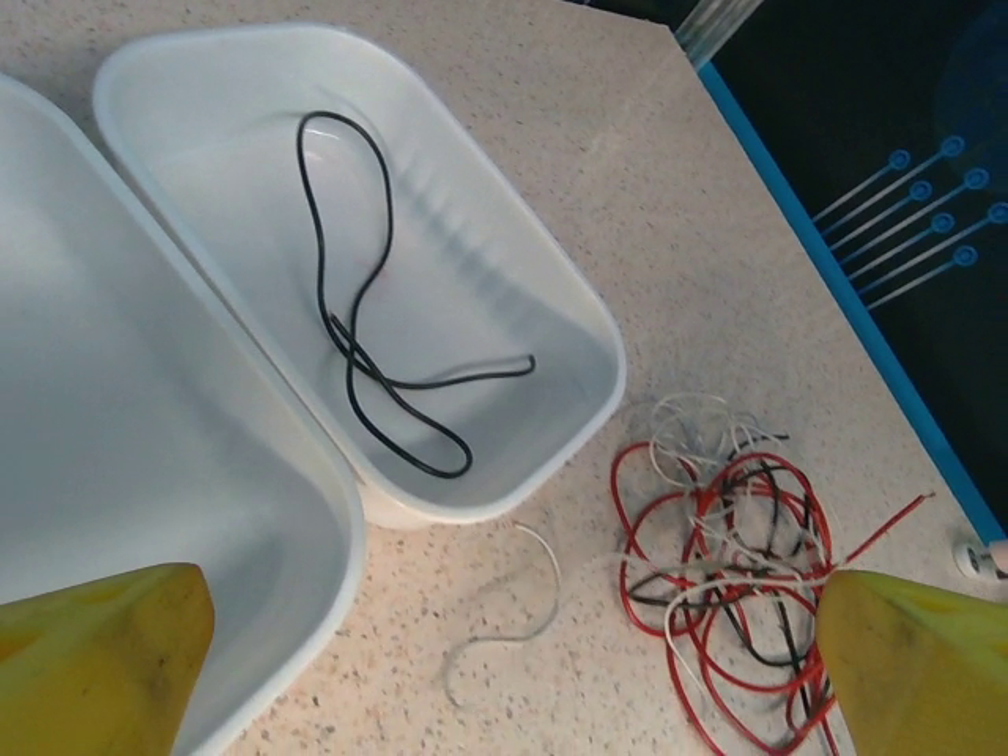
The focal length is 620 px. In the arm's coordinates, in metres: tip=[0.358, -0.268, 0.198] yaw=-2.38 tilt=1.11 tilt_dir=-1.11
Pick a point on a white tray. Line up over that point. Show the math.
White tray: pixel (536, 268)
Where the gripper would land: (313, 671)
Offset right in the picture: about 0.086 m
Offset up in the picture: about 0.203 m
Picture right, in the arm's axes = (cos(yaw), sin(yaw)) = (cos(-2.38), sin(-2.38)) = (-0.724, -0.690)
Picture up, in the arm's axes = (-sin(yaw), cos(yaw)) = (0.690, -0.724)
Move = offset right * picture right + offset up * picture up = 0.086 * (-0.724, -0.690) + 0.203 * (0.690, -0.724) = (0.078, -0.206) m
Goal = tip + move = (0.358, -0.268) + (0.078, -0.206) = (0.436, -0.474) m
Distance to move = sqrt(0.078^2 + (-0.206)^2) = 0.220 m
Lined up already (within 0.02 m)? 0.220 >= 0.02, so no
